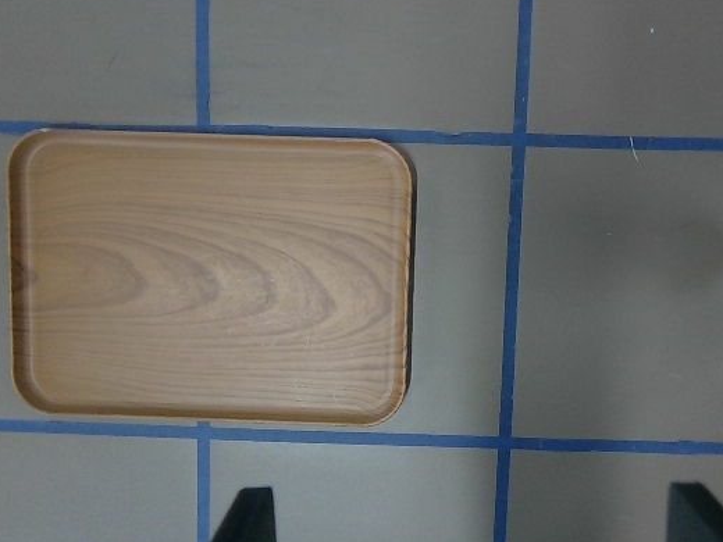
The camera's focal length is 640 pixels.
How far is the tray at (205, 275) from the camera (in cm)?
50.5
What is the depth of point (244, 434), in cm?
52.1
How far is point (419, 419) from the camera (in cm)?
51.8
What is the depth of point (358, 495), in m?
0.525
